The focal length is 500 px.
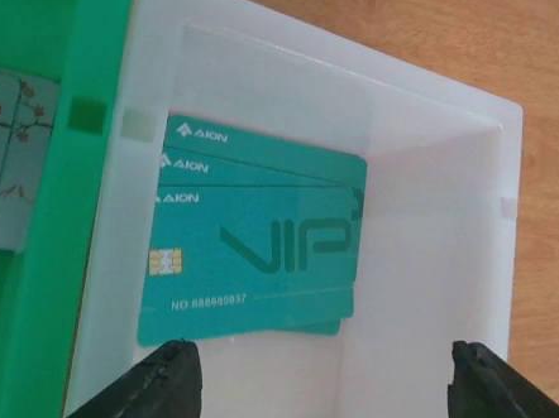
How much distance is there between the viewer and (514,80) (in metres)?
0.265

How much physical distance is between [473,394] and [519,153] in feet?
0.306

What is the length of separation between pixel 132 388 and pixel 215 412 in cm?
12.3

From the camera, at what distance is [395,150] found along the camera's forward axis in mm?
193

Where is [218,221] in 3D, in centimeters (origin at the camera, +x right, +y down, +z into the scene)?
(-2.2, 0.4, 18.5)

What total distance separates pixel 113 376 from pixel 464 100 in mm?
117

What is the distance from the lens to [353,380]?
7.87 inches

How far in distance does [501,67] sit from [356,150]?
119 millimetres

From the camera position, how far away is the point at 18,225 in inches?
6.09

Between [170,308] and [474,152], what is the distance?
116 millimetres

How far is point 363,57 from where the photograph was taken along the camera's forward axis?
0.417ft

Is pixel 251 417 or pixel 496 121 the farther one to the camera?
pixel 251 417

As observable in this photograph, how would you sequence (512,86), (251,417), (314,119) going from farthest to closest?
(512,86), (251,417), (314,119)

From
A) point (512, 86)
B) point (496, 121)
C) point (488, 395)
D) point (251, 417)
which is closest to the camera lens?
point (488, 395)

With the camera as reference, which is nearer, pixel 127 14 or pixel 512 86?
pixel 127 14

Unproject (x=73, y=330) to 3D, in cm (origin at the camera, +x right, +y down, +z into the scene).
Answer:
(-3.8, 2.3, 9.7)

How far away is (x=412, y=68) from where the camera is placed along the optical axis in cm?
13.5

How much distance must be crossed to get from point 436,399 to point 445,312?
0.028m

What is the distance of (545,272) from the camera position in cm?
27.1

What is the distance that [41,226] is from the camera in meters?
0.095

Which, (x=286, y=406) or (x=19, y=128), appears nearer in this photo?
(x=19, y=128)

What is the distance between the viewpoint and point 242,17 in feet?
0.369

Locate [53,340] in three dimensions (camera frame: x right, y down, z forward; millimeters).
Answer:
(-41, 24, 95)
